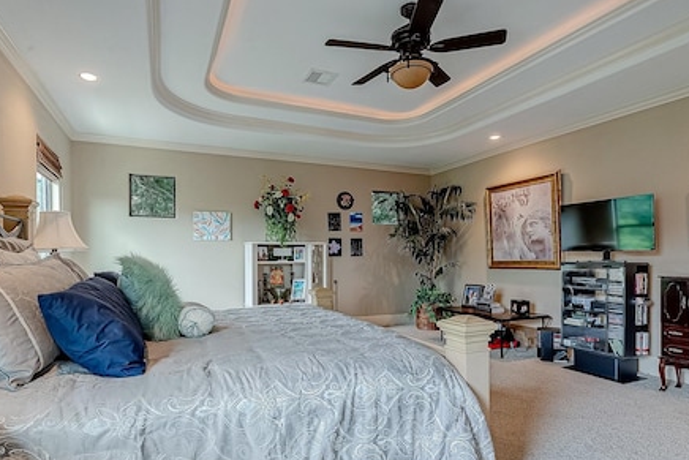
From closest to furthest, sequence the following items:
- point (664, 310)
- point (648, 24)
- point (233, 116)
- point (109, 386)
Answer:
point (109, 386) < point (648, 24) < point (664, 310) < point (233, 116)

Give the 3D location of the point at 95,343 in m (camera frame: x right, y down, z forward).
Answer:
(-0.87, 0.40, 1.38)

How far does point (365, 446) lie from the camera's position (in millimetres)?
1493

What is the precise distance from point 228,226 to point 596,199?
4.19m

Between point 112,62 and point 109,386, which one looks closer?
point 109,386

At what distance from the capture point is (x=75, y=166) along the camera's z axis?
15.2 ft

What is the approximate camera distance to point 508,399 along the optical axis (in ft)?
10.2

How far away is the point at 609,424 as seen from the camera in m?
2.66

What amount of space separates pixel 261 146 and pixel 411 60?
2.91 meters

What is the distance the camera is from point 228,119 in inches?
174

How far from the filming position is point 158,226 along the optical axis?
4.91 metres

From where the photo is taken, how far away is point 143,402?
1.25 m

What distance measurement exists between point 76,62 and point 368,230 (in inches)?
163

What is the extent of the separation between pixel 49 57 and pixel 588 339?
5.03 meters

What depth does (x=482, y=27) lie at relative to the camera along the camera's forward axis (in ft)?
10.1

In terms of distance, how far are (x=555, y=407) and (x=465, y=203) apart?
11.1 ft

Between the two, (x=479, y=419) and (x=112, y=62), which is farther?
(x=112, y=62)

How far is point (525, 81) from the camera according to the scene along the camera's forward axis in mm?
3683

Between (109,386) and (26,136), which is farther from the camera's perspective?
(26,136)

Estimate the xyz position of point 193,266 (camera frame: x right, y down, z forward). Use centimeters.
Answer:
(-188, 47, 503)

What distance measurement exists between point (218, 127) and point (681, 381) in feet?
16.2

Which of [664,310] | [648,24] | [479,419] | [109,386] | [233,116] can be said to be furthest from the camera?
[233,116]

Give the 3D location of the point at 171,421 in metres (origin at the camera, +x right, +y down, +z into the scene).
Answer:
(-0.55, 0.61, 1.25)
